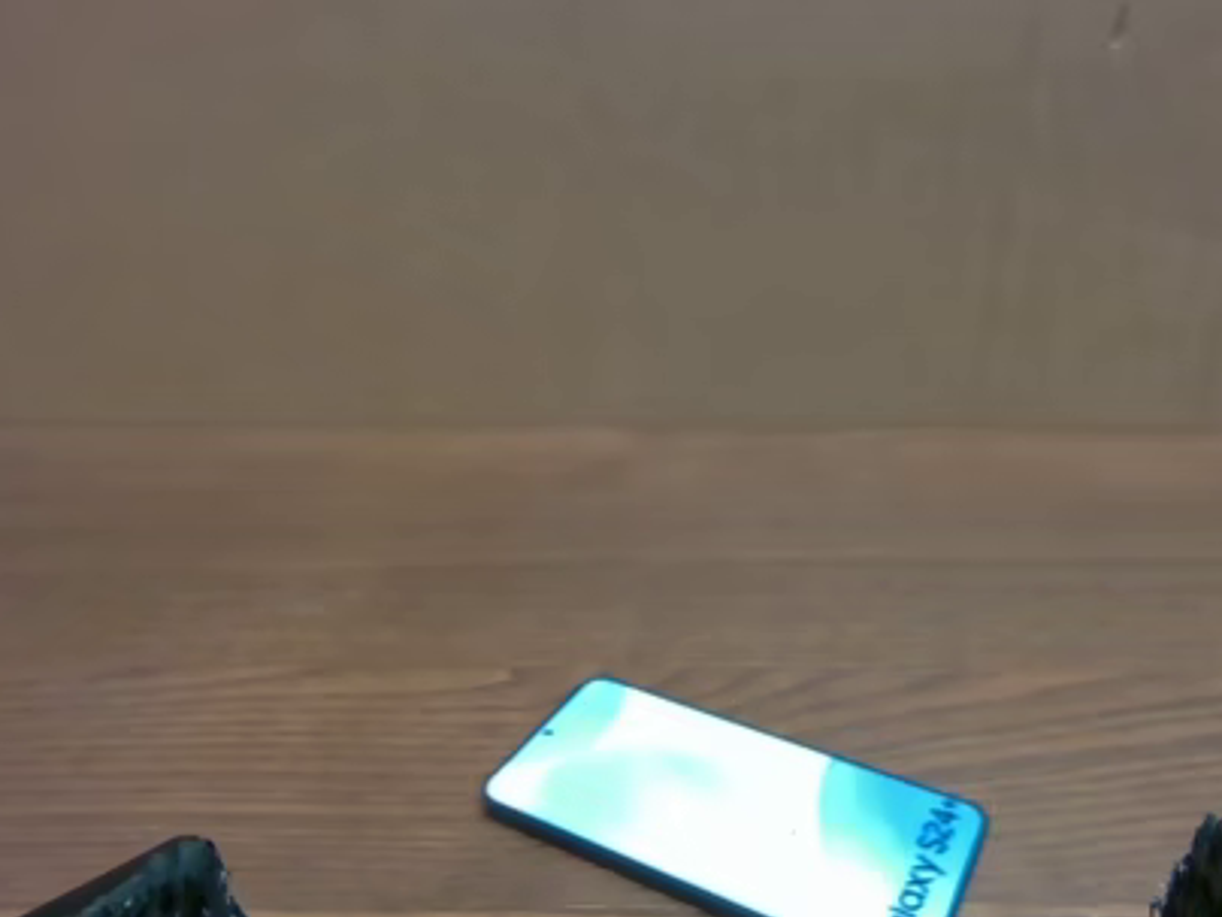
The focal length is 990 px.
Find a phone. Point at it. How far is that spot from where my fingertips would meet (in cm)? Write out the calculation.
Where the fingertips would meet: at (703, 894), depth ≈ 9.5 cm
Phone: at (809, 845), depth ≈ 31.1 cm
Forward = object depth - fingertip depth = 31.1 - 9.5 = 21.6 cm
Right of the fingertips ≈ 3.1 cm
Down from the fingertips ≈ 6.1 cm
Straight-line distance = √(forward² + right² + down²) = √(21.6² + 3.1² + 6.1²) = 22.7 cm
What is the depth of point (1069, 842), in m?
0.324
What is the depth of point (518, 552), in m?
0.486
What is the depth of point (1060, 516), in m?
0.521
